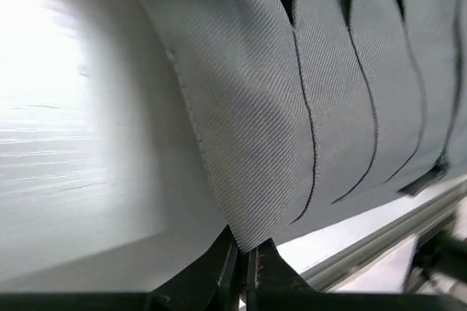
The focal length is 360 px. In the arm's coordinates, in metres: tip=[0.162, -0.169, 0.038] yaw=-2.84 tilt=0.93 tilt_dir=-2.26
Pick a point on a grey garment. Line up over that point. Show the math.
Grey garment: pixel (331, 83)
Going straight down, the gripper lands at: (199, 210)
Gap right in the picture ≈ 0.026 m
Gap up in the picture ≈ 0.059 m
Picture right, in the arm's axes = (cos(yaw), sin(yaw)) = (cos(-2.84), sin(-2.84)) = (-0.955, -0.297)
Picture up, in the arm's axes = (-sin(yaw), cos(yaw)) = (0.297, -0.955)
Move = gap right × picture right + gap up × picture up = 0.026 × (-0.955, -0.297) + 0.059 × (0.297, -0.955) = (-0.007, -0.064) m
Goal = tip + move = (0.162, -0.169) + (-0.007, -0.064) = (0.155, -0.233) m
Distance to move = √((-0.007)² + (-0.064)²) = 0.064 m
Already lined up (within 0.02 m)? 0.064 ≥ 0.02, so no
